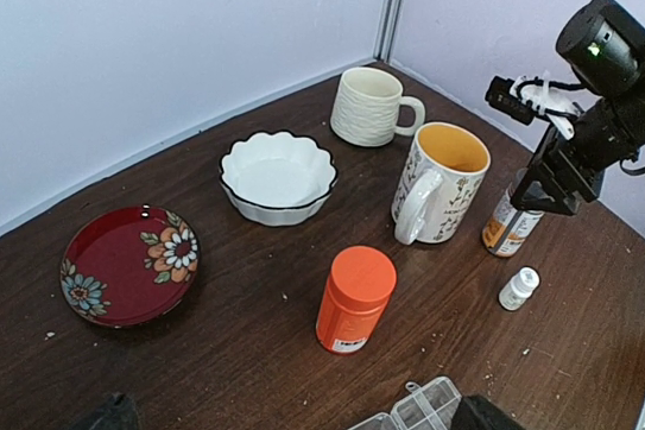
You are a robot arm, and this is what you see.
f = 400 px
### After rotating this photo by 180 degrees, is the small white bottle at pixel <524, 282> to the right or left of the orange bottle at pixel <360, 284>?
left

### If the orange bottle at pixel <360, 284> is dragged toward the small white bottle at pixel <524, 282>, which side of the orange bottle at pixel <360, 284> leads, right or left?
right

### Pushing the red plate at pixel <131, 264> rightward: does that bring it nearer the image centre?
yes

